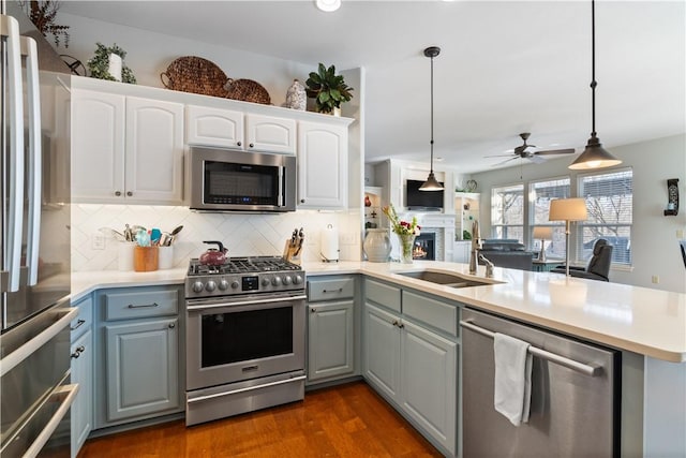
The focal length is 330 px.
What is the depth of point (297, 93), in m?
2.69
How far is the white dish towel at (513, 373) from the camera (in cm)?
126.1
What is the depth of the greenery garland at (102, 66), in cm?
217.2
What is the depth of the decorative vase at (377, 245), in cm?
289.1
